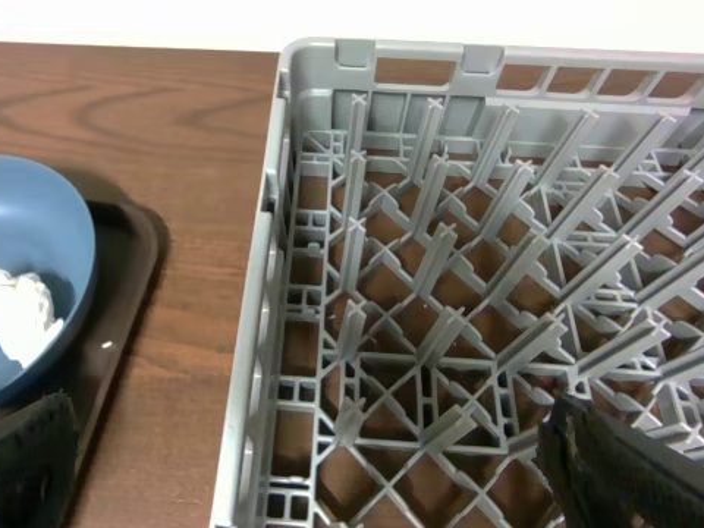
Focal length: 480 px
What's the spatial distance between the spot at pixel (166,184) and the spot at pixel (647,456)? Report lengths in cm. Tell me briefly.
The distance is about 39.0 centimeters.
Say which is nearer to the lens: the spot at pixel (559,346) or the spot at pixel (631,483). Tell me briefly.
The spot at pixel (631,483) is closest.
Which is nearest the camera out of the spot at pixel (647,456) and the spot at pixel (166,184)? Tell me briefly.
The spot at pixel (647,456), it seems.
